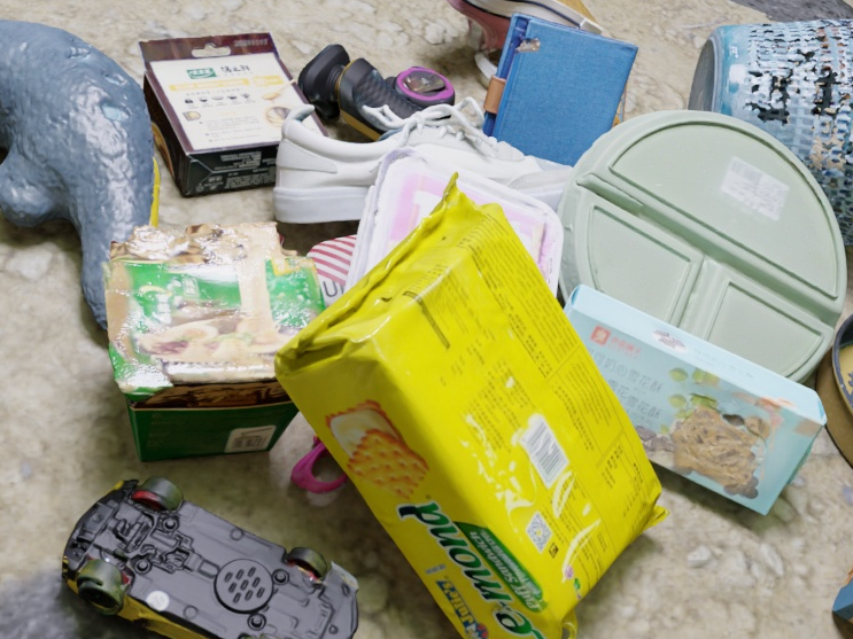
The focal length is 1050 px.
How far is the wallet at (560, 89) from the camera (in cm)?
84.9
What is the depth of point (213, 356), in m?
0.55
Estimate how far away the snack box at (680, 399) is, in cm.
68.1
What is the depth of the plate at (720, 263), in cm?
75.2
